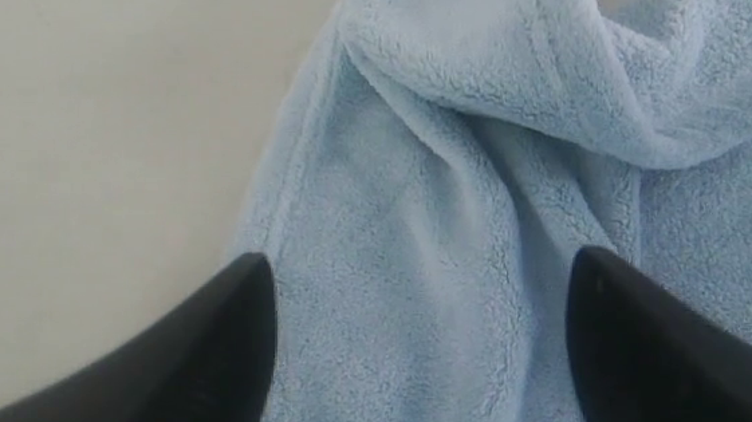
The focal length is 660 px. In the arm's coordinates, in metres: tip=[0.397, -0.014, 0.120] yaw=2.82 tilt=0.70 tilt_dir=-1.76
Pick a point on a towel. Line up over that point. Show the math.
Towel: pixel (481, 125)
Where the gripper would land: (463, 357)
Error right in the picture ≈ 0.009 m
Error up in the picture ≈ 0.090 m
Picture right, in the arm's axes = (cos(yaw), sin(yaw)) = (cos(2.82), sin(2.82)) = (-0.949, 0.316)
Picture up, in the arm's axes = (-sin(yaw), cos(yaw)) = (-0.316, -0.949)
Move = error right × picture right + error up × picture up = 0.009 × (-0.949, 0.316) + 0.090 × (-0.316, -0.949) = (-0.037, -0.083) m
Goal = tip + move = (0.397, -0.014) + (-0.037, -0.083) = (0.360, -0.097) m
Distance to move = √((-0.037)² + (-0.083)²) = 0.091 m
Lined up already (within 0.02 m)? 0.091 ≥ 0.02, so no
